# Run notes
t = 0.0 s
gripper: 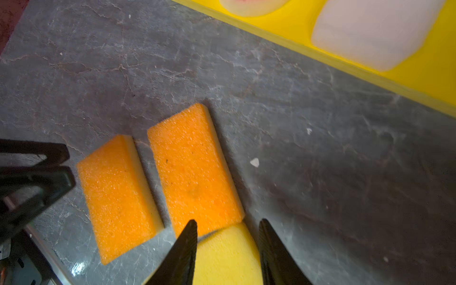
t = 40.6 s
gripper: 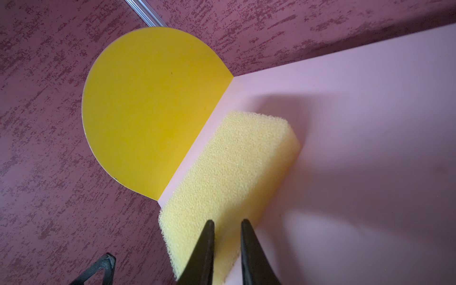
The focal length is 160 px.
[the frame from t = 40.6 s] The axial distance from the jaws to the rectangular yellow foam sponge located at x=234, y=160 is three centimetres.
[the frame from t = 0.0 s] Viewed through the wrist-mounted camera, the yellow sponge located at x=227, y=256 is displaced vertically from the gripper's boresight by six centimetres down.
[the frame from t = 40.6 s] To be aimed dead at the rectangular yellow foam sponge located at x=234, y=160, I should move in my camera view up.
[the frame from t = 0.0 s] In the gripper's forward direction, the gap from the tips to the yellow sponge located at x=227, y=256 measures two centimetres.
